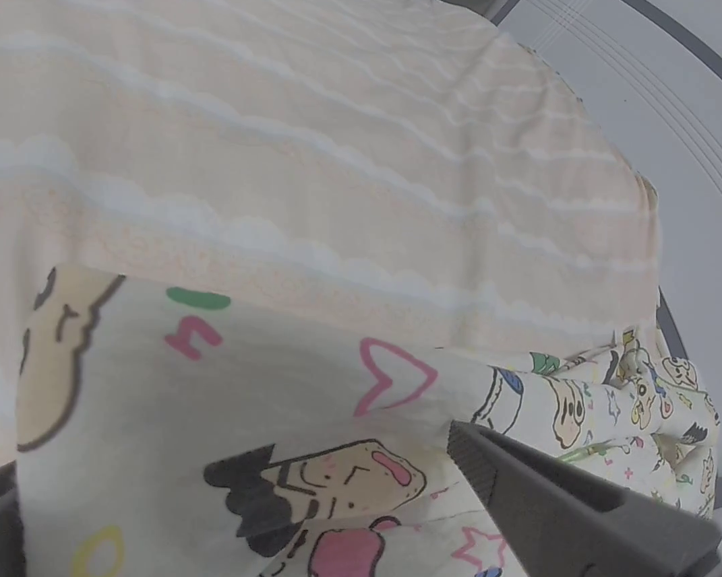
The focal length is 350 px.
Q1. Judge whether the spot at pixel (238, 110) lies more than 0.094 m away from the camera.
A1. Yep.

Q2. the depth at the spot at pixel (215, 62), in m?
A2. 0.17 m.

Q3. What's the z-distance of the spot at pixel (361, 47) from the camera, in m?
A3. 0.33 m.

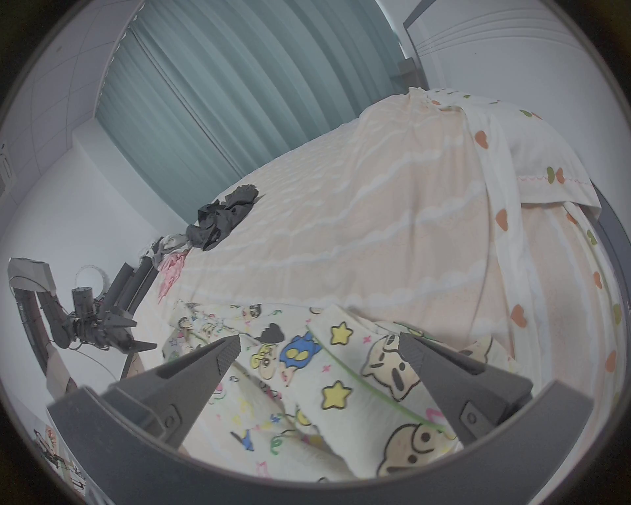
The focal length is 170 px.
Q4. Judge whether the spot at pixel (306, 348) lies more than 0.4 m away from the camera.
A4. Nope.

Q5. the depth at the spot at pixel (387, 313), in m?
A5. 0.16 m.

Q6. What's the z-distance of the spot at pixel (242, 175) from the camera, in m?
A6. 1.60 m.

